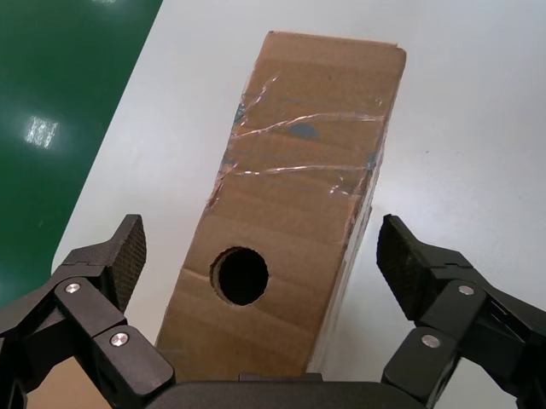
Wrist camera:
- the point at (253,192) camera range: 13.8cm
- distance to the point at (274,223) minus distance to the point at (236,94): -25.4cm
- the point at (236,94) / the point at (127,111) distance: 12.4cm
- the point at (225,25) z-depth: 39.7cm
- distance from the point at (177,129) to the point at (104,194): 10.6cm
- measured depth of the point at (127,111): 39.9cm
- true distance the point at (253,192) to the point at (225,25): 32.3cm
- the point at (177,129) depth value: 39.2cm
